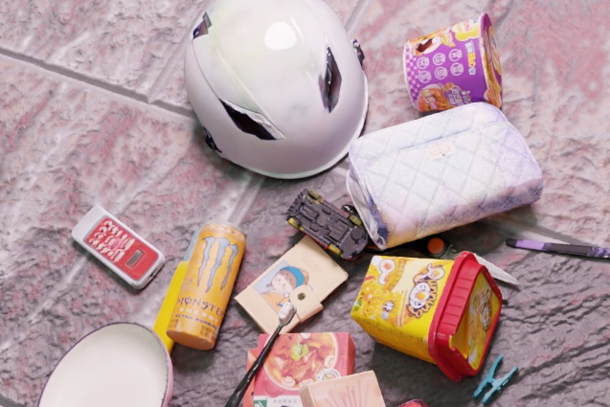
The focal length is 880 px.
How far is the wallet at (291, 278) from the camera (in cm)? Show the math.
Opposite edges: (256, 324), (331, 258)
Physical size ≈ 11.6 cm
Size in the image = sqrt((331 - 256)^2 + (324 - 258)^2) = 100 px
Depth = focal length * physical size / size in the image = 880 * 11.6 / 100 = 102.1 cm
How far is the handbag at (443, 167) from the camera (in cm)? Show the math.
Opposite edges: (351, 200), (529, 146)
Physical size ≈ 20.5 cm
Size in the image = sqrt((529 - 351)^2 + (200 - 146)^2) = 186 px
Depth = focal length * physical size / size in the image = 880 * 20.5 / 186 = 97.0 cm
